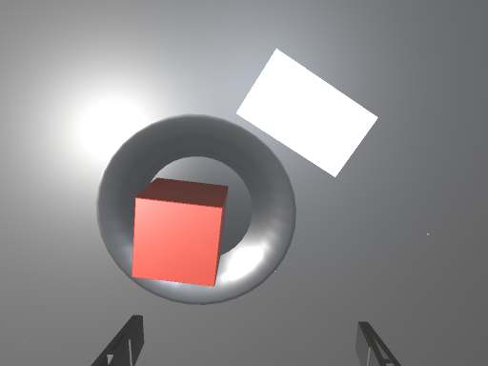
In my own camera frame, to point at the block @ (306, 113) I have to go up.
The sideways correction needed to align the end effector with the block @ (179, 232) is 5.0 centimetres to the left.
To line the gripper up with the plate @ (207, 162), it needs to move 3.7 centimetres to the left.
